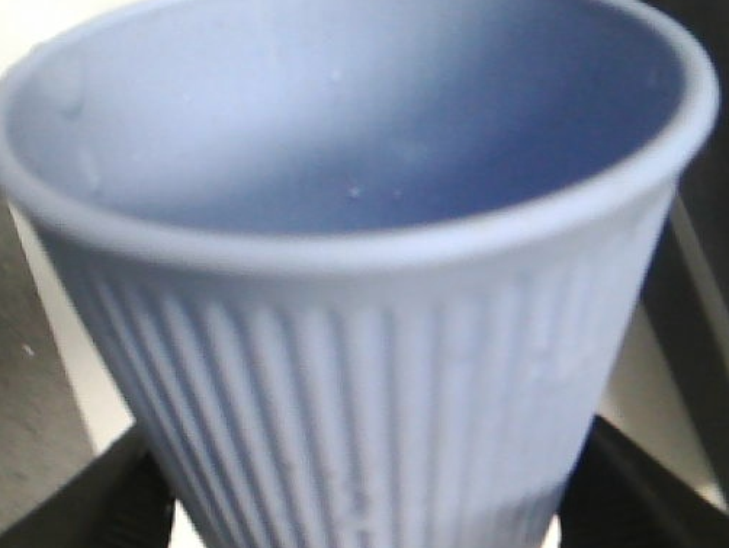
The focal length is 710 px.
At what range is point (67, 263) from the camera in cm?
6.6

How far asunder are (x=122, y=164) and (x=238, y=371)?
0.169 feet

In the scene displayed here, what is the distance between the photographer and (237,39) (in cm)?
11.4

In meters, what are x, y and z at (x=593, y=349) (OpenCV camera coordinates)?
(0.024, 0.008, 0.075)

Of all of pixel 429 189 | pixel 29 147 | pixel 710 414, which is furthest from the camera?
pixel 710 414

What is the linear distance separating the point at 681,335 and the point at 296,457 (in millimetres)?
254

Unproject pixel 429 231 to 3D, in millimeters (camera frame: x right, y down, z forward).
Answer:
(5, -3, 55)

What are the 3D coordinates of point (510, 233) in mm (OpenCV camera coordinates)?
(11, -3, 55)

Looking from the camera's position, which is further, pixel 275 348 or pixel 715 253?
pixel 715 253

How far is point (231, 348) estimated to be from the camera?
6.2 cm

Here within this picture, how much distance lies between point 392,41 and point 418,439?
0.072 metres

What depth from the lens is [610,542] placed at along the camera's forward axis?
0.081m

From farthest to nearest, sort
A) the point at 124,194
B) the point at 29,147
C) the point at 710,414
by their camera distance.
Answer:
the point at 710,414 > the point at 124,194 > the point at 29,147

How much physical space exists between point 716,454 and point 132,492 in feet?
0.884

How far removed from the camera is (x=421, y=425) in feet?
0.226

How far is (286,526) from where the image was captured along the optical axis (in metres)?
0.084

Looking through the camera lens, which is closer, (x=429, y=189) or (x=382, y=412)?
(x=382, y=412)

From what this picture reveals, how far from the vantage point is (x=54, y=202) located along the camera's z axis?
64 mm

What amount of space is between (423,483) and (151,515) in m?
0.033

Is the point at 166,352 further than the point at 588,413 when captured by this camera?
No

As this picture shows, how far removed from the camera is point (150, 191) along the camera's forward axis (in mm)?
109

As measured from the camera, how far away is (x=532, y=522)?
0.304ft

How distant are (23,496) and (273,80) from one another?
32.4 centimetres
